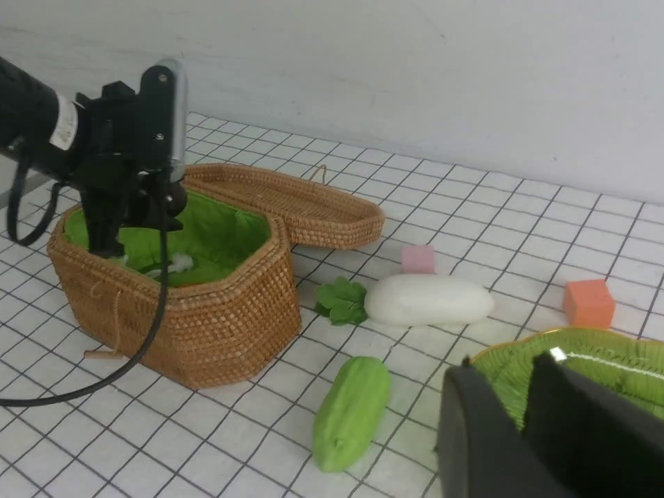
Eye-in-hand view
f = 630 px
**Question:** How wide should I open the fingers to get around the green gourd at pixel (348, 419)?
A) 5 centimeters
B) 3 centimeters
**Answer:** A

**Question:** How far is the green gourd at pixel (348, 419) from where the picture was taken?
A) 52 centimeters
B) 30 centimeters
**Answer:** A

